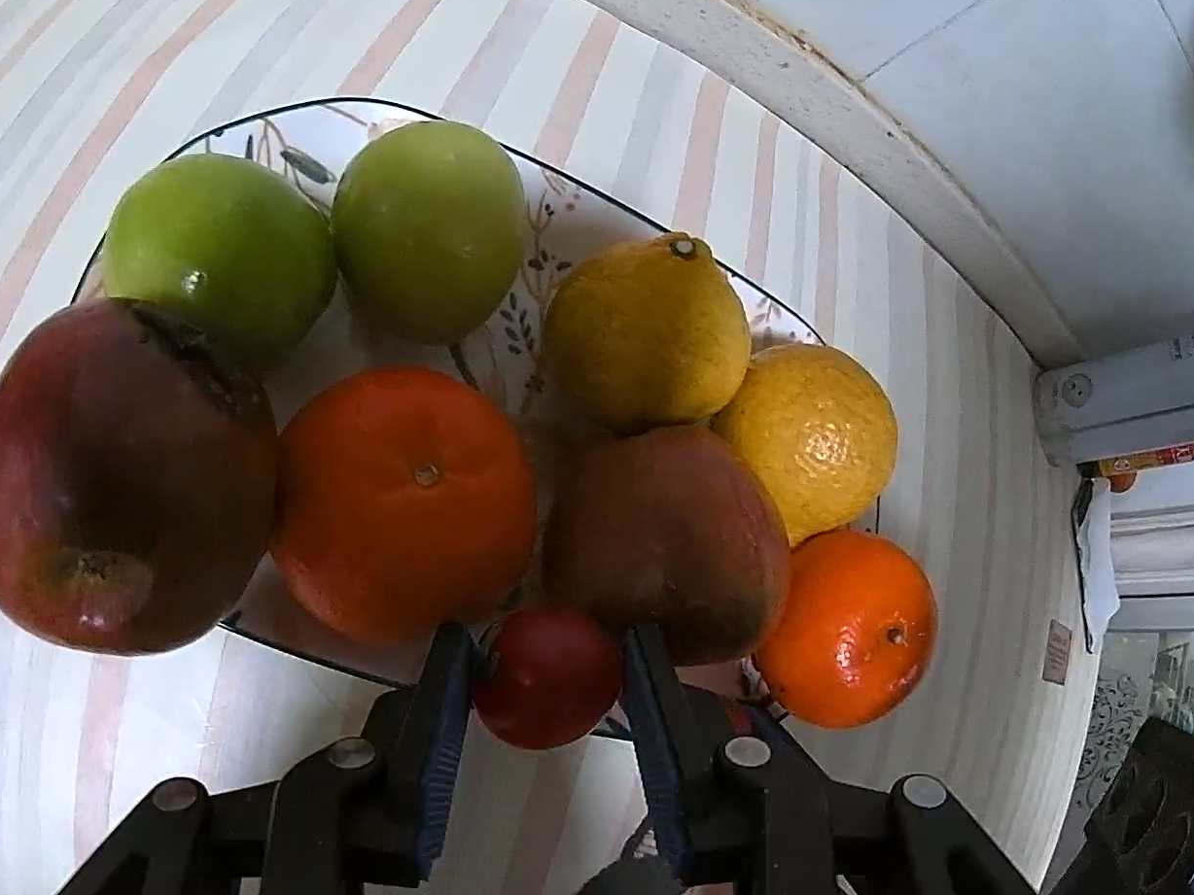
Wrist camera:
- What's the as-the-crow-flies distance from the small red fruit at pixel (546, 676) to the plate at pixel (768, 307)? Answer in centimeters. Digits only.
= 15.9
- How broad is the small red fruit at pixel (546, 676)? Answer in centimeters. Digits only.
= 2.8
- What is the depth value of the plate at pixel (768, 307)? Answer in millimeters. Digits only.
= 201
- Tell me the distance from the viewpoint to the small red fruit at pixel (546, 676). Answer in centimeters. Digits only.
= 11.0
